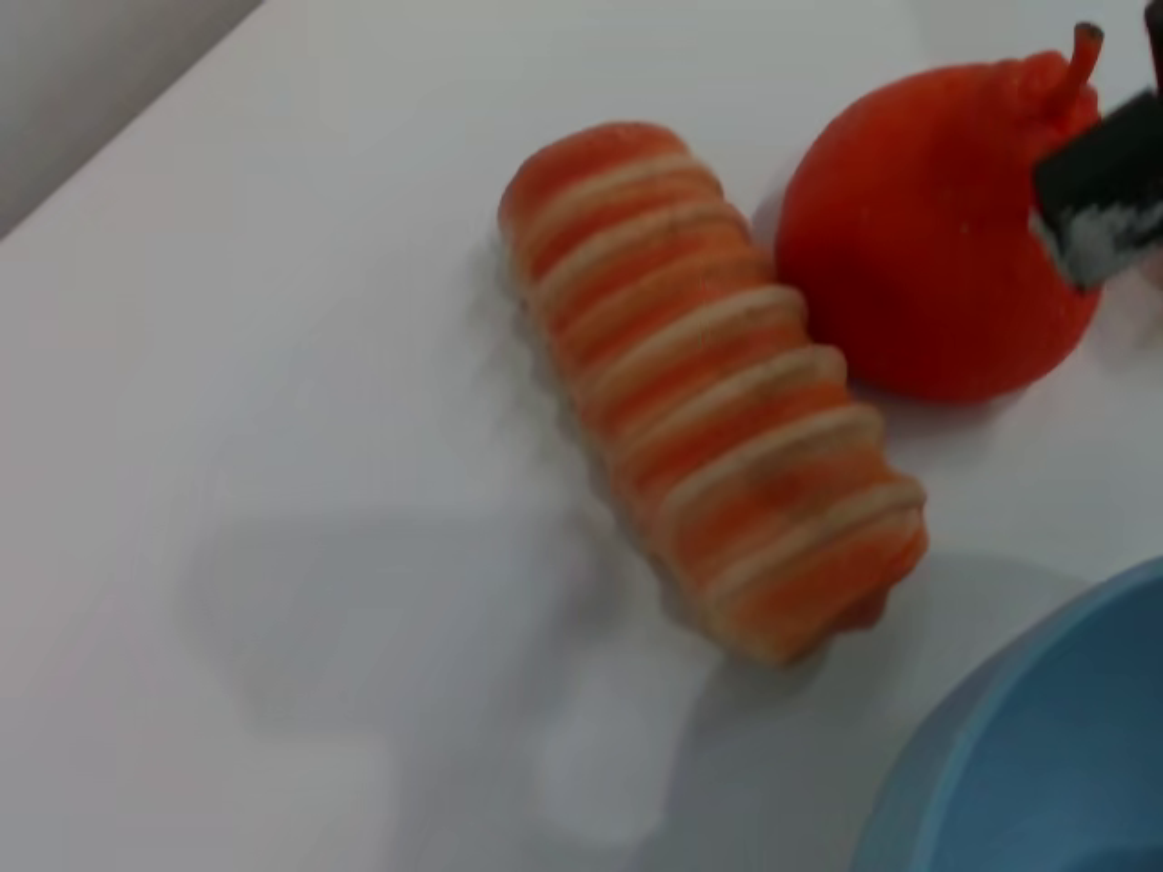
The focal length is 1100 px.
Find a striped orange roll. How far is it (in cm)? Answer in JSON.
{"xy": [711, 465], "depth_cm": 24.3}
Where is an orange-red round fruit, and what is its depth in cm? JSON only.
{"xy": [936, 229], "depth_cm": 25.1}
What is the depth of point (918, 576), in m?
0.269
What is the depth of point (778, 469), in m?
0.240
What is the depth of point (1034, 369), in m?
0.270
